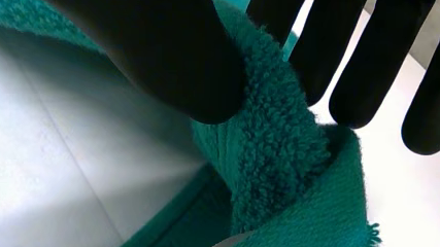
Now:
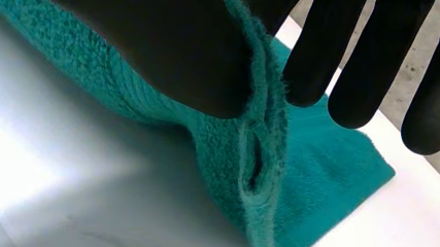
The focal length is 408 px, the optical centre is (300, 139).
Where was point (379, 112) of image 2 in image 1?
out of view
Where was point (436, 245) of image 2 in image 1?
out of view
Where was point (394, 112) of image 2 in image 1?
out of view
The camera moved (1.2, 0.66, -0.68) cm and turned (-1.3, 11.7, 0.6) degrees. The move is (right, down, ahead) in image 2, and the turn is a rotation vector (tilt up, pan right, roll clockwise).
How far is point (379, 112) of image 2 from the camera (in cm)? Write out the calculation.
Same point in image 1: out of view, so can't triangulate
Depth by eye ~ 61.7 cm
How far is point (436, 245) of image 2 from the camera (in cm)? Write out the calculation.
Same point in image 1: out of view, so can't triangulate
Depth by eye ~ 37.8 cm
